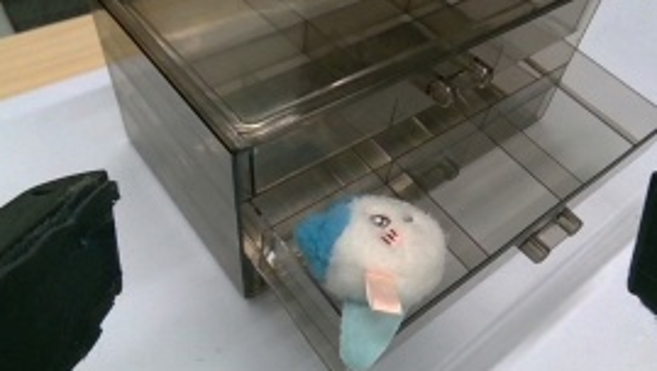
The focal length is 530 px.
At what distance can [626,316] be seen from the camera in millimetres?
265

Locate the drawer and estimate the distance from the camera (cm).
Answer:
(506,179), 32.1 cm

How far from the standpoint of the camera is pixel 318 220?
8.02 inches

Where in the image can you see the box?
(335,28)

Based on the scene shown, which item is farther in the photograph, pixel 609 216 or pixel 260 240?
pixel 609 216

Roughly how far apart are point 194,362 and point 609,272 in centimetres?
21.9

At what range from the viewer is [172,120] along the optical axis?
222mm

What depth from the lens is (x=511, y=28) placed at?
0.247 meters

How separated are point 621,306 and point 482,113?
0.404 feet

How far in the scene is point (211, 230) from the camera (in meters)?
0.249

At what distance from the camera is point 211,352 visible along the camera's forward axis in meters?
0.239

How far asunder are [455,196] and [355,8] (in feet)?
0.397

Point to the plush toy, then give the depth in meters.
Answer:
[372,259], 0.184 meters

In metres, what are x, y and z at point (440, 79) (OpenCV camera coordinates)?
(0.050, -0.047, 0.235)

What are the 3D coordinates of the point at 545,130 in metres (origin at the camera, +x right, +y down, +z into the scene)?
(0.146, -0.037, 0.352)

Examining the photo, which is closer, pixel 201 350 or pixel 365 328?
pixel 365 328

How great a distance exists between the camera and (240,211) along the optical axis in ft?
0.671

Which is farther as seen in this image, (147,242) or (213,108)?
(147,242)

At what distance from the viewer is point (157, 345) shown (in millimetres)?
239

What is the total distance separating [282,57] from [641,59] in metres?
0.329
